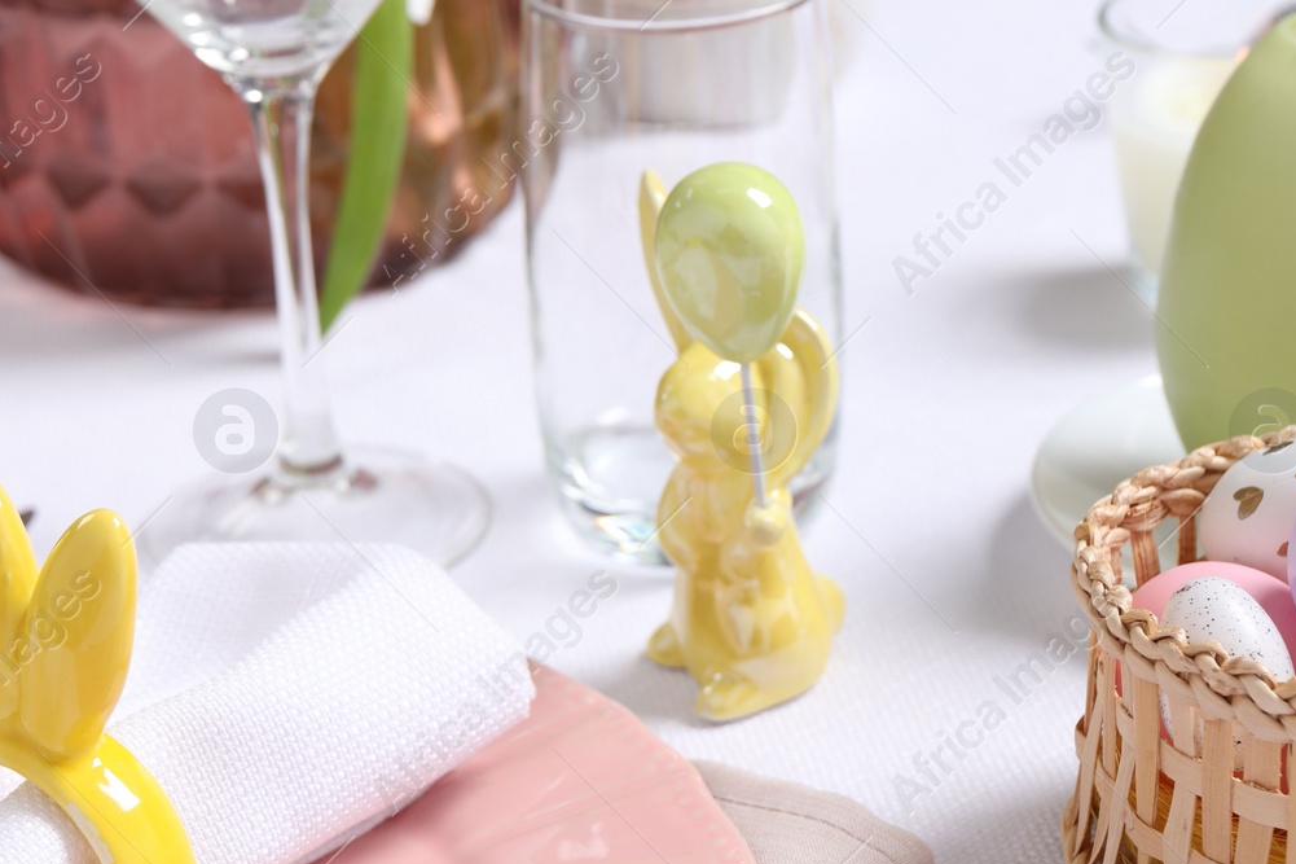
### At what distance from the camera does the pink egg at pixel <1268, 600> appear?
About 581 mm

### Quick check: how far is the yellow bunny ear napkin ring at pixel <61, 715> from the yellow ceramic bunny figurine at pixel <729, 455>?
About 176 mm

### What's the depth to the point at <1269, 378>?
About 657 mm

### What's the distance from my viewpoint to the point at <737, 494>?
About 649 mm

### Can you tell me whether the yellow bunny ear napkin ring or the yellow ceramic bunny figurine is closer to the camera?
The yellow bunny ear napkin ring

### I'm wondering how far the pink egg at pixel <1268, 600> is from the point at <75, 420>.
About 368 mm

